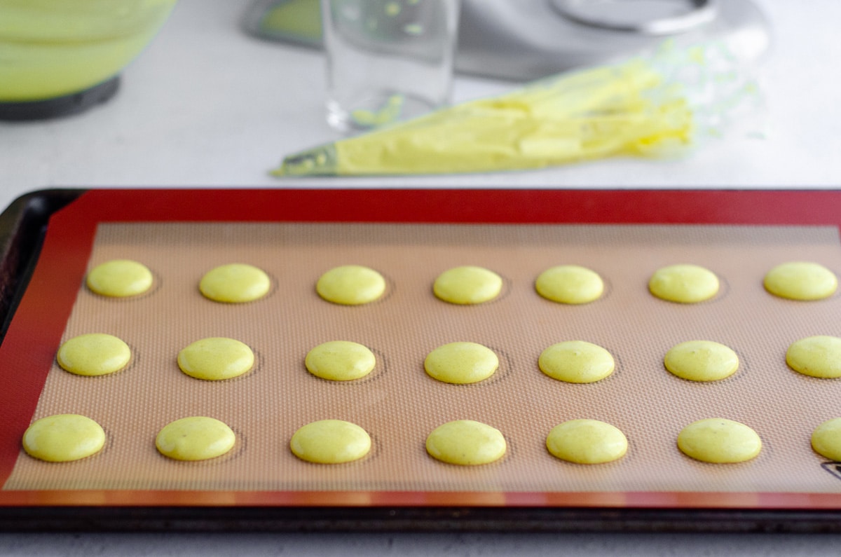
> Which lies at the greater depth: the piping bag near [558, 118] or the piped macaron batter round near [719, 441]?
the piping bag
> How far would I have to move to get from the piping bag near [558, 118] to the piped macaron batter round near [719, 441] in a straight line? [centimetres] No need to be exact. Spell it out.
thirty-two centimetres
> In this photo, does the spot at [632, 411] lie less than 30 centimetres from the point the shot was taken from?
no
> Compute the depth of the spot at [608, 232] in camera coordinates. [centimetres] No need to be exact. Spell it out.
seventy-seven centimetres
> What's the distance from my viewpoint to the spot at [609, 366]? [centimetres] No need to be exact. Spell it out.
sixty-seven centimetres
> How far away from the viewer does the spot at [657, 269] sit? [centimetres] No need to be exact. Spell it out.
seventy-five centimetres
> The spot at [657, 269] to the spot at [608, 232], how far? [centimetres] No need to be exact. Spell it out.
four centimetres
